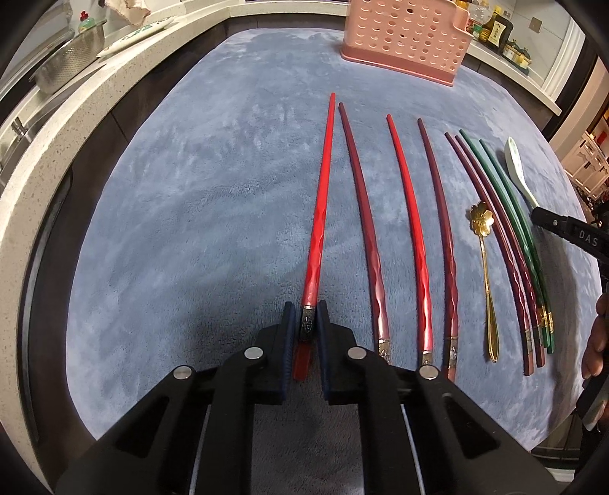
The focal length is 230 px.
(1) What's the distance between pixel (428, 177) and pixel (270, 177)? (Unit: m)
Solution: 0.122 meters
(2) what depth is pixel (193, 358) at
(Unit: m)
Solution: 0.109 meters
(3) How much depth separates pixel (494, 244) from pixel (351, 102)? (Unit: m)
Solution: 0.055 meters
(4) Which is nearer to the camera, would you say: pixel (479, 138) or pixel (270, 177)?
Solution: pixel (270, 177)
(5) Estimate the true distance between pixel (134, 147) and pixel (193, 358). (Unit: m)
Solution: 0.204 meters
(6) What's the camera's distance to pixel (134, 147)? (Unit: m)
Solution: 0.172 meters
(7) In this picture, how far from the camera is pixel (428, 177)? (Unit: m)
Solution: 0.162 meters
